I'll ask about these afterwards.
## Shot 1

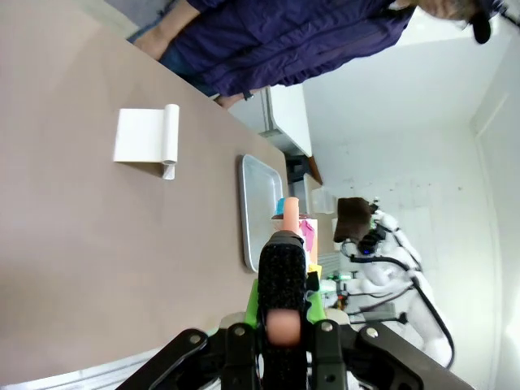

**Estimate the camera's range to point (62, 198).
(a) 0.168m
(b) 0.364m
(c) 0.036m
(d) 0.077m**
b

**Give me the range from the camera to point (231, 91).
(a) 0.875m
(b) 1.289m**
a

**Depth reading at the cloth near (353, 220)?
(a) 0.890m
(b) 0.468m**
a

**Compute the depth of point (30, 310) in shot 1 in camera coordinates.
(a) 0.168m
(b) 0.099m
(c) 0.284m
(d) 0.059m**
c

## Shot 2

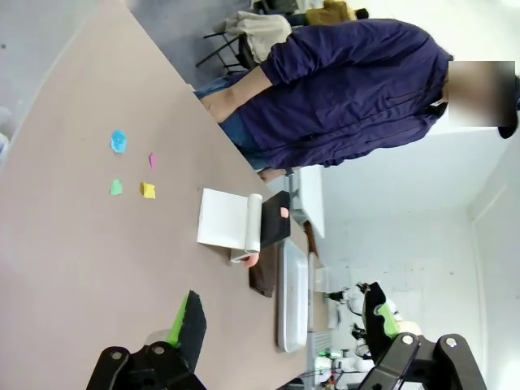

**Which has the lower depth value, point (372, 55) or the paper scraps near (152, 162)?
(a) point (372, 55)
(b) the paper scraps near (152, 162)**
b

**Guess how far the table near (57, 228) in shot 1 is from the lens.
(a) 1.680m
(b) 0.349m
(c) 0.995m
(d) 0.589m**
b

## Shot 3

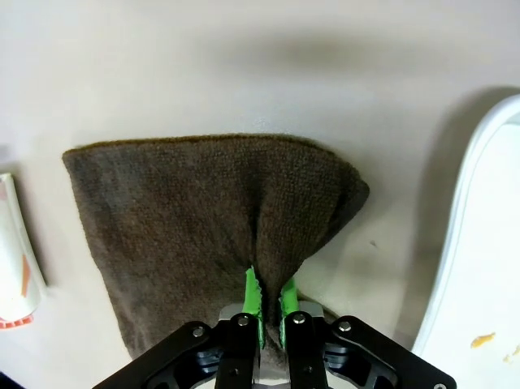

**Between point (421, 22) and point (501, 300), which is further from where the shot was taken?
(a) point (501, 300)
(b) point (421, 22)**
a

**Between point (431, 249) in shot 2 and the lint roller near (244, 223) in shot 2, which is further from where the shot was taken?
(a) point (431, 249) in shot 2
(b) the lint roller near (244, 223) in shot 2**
a

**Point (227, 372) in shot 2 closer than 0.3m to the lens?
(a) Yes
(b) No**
b

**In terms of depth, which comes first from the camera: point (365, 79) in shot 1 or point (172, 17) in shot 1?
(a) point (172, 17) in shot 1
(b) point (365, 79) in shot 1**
a

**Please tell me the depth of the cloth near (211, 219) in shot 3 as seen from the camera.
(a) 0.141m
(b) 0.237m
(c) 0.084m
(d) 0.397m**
a

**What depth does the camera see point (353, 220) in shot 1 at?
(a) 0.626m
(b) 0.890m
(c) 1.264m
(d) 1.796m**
b

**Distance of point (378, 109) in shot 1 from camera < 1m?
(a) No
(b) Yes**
a

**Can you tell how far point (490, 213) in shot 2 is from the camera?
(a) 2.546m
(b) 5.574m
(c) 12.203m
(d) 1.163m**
a

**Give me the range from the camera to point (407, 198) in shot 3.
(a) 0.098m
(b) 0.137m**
b

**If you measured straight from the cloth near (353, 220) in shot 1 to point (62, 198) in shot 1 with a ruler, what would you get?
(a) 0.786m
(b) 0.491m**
a

